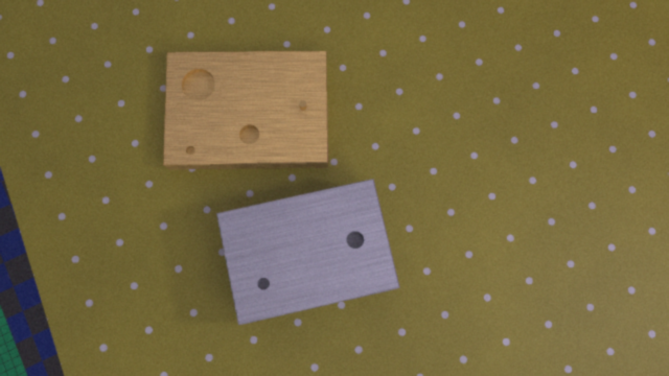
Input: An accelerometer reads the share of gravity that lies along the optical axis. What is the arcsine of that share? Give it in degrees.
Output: 79
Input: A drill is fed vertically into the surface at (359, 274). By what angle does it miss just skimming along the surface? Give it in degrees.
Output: 90
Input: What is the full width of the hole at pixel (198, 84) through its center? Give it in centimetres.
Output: 1.9
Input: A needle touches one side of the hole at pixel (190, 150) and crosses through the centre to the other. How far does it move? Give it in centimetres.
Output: 0.5
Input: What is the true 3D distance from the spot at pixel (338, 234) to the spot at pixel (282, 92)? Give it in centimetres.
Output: 9.4
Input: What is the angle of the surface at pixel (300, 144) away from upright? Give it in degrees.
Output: 90
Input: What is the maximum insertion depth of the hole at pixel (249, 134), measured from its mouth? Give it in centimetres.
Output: 0.7
